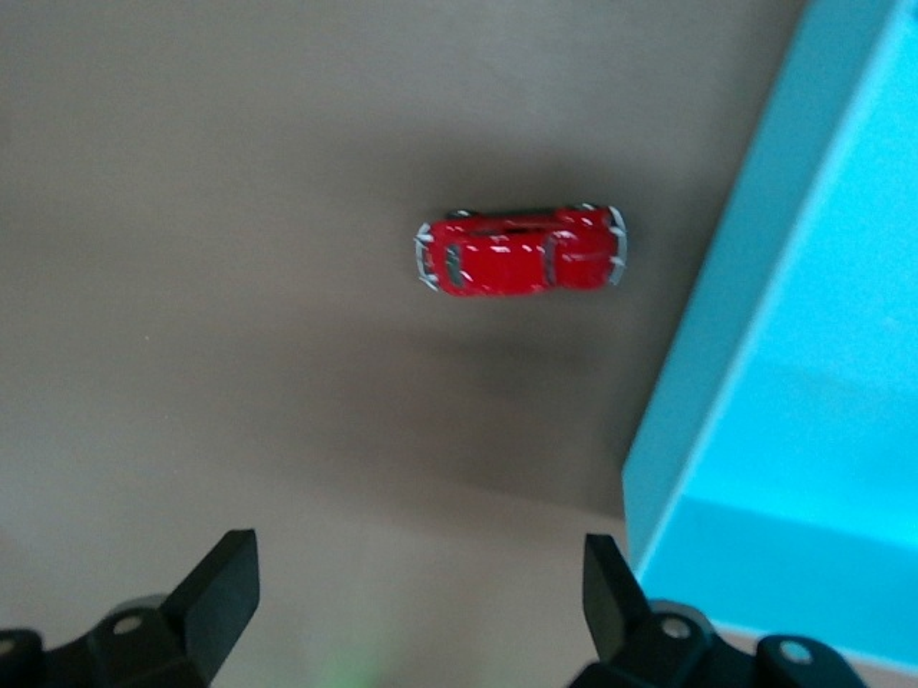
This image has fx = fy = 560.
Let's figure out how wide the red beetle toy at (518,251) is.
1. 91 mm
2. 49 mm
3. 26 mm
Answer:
2
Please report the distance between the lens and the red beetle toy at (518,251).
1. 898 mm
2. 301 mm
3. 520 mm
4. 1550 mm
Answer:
2
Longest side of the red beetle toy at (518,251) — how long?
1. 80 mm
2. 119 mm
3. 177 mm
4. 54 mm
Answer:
2
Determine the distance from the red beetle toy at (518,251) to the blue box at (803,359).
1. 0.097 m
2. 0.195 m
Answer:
2
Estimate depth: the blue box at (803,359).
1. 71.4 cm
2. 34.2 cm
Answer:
2
